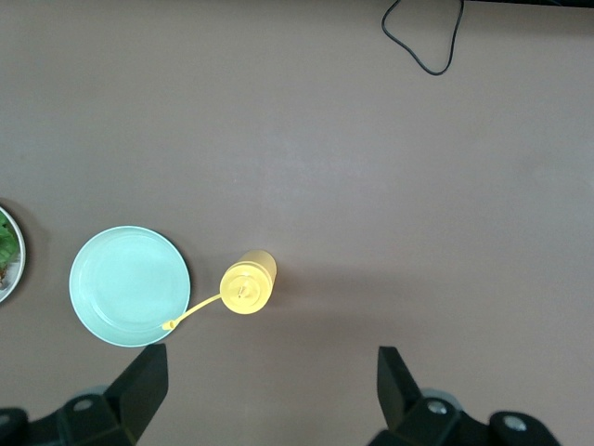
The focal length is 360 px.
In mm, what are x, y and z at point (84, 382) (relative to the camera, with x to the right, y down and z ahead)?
(-370, 272, 614)

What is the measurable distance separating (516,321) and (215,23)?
705 mm

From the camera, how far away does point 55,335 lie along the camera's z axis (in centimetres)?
61.1

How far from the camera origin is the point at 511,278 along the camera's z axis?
0.597 m

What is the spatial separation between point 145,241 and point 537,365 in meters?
0.691

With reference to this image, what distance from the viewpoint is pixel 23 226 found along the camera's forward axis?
1.980ft

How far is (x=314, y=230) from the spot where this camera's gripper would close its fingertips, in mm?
438

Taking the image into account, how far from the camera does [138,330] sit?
597 mm

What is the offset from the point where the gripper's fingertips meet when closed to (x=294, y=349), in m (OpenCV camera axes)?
(0.003, 0.152, 0.442)

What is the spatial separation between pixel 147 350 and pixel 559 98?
2.318ft

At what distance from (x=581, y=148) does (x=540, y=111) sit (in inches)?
3.57

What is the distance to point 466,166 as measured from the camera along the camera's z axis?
0.590m

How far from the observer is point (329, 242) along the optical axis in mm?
598

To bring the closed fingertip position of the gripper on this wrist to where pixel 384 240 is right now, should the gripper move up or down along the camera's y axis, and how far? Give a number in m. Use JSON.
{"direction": "up", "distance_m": 0.034}

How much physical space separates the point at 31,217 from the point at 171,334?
309 millimetres

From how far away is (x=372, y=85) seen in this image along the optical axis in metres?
0.587

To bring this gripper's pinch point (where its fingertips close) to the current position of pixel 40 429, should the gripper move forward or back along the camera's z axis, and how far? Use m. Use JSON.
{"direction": "back", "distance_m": 0.061}

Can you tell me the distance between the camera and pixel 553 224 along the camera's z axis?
59.2 cm

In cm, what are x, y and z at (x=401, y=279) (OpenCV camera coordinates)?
(17.0, 9.1, 59.8)

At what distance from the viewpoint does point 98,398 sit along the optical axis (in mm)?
109

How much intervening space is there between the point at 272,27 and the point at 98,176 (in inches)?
14.95

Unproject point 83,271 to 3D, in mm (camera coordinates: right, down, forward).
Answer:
(-356, 78, 587)
